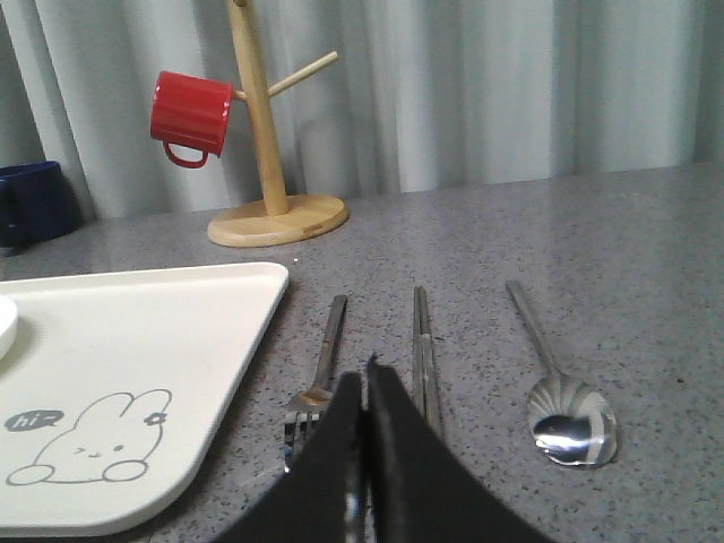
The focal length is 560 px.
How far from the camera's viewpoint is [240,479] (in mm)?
245

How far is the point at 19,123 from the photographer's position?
704 millimetres

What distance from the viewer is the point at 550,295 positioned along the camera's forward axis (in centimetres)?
37.5

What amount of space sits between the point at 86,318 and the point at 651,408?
1.221 ft

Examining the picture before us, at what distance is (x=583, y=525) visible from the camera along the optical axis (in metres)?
0.20

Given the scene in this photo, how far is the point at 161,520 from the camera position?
228 millimetres

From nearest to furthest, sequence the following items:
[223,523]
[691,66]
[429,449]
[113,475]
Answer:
[429,449] < [223,523] < [113,475] < [691,66]

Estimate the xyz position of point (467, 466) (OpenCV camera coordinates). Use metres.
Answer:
(0.046, 0.088, 0.237)

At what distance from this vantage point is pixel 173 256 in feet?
1.75

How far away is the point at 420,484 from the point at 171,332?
1.115ft

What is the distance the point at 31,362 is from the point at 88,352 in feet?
0.12

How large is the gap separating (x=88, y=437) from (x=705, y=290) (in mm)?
371

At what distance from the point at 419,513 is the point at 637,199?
551mm

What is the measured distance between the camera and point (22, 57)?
0.65 m

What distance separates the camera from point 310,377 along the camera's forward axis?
315mm

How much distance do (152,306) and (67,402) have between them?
120 mm

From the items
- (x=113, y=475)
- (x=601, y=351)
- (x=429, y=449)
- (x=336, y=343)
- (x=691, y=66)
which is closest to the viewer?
(x=429, y=449)

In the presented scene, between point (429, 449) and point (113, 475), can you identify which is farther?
point (113, 475)

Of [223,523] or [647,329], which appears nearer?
[223,523]

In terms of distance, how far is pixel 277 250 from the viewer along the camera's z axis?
520 millimetres

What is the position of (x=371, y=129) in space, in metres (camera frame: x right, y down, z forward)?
(0.015, -0.150, 0.647)

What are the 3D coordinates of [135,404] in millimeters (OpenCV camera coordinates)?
(-121, 79, 305)
